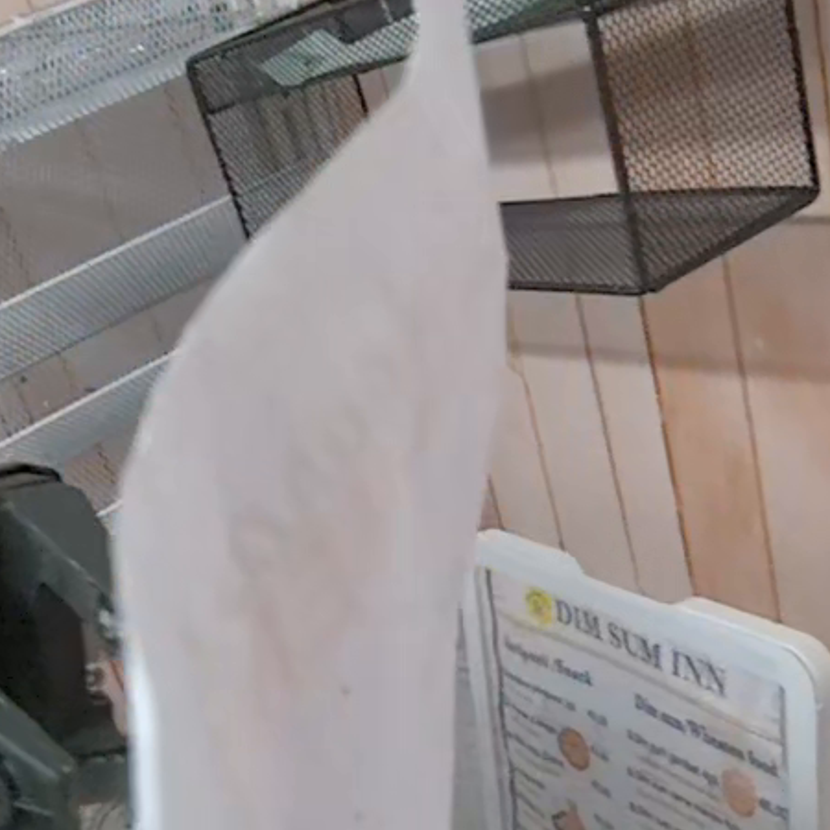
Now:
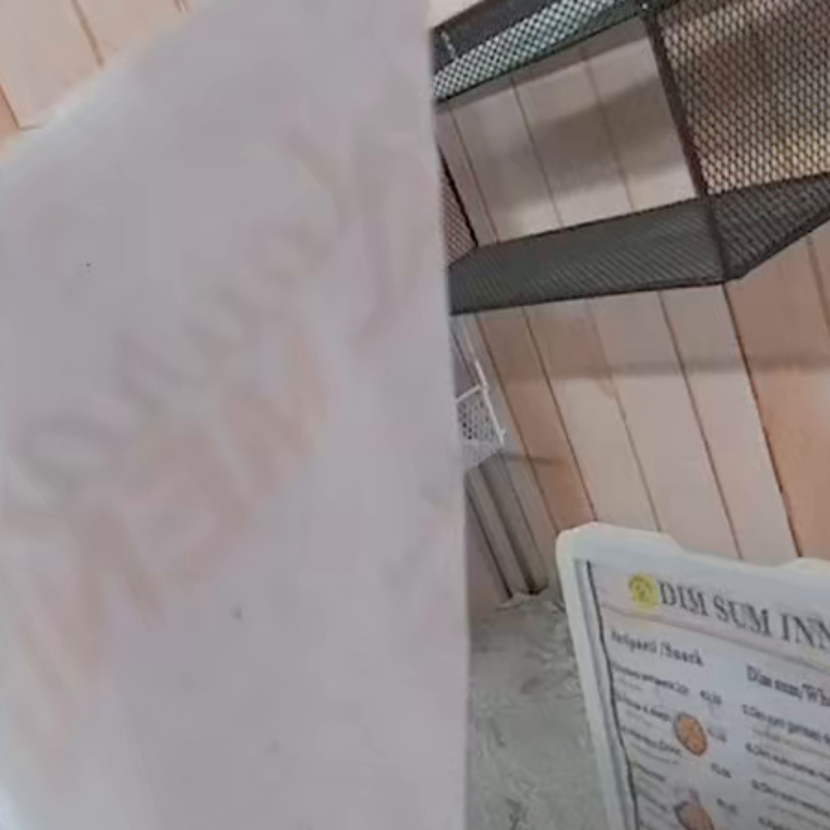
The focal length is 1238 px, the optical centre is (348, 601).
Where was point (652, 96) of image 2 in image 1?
[582, 82]
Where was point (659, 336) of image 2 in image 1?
[569, 322]
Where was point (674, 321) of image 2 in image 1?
[586, 311]
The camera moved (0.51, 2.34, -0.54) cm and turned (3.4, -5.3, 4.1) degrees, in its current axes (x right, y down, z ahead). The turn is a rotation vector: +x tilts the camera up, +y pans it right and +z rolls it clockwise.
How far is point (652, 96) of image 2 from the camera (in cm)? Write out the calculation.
Same point in image 1: (582, 82)
Lens distortion: small, but non-square pixels can throw off triangulation
Depth ~ 68.3 cm
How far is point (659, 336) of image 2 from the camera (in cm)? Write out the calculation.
Same point in image 1: (569, 322)
Lens distortion: small, but non-square pixels can throw off triangulation
Depth ~ 76.9 cm
